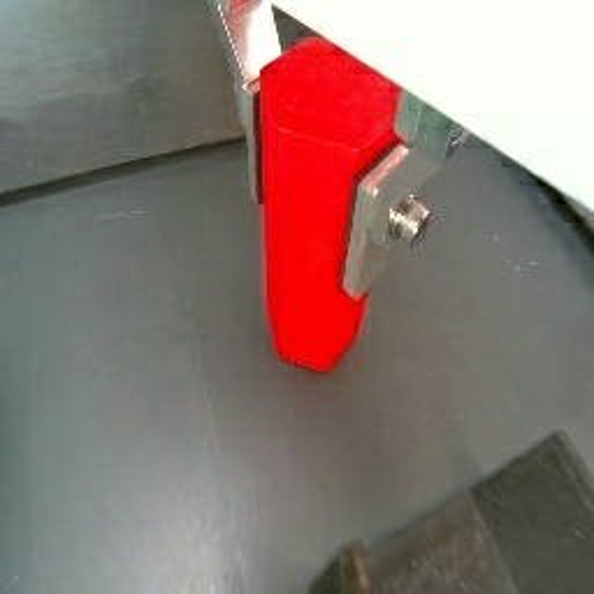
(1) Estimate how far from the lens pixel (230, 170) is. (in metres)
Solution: About 0.251 metres from the camera.
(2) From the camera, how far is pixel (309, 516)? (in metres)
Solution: The camera is 0.157 metres from pixel (309, 516).
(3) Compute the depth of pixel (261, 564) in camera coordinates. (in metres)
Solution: About 0.148 metres from the camera.
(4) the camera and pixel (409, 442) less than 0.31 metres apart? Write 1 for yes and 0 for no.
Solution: 1
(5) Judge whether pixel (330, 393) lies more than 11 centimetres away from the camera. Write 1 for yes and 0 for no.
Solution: 1
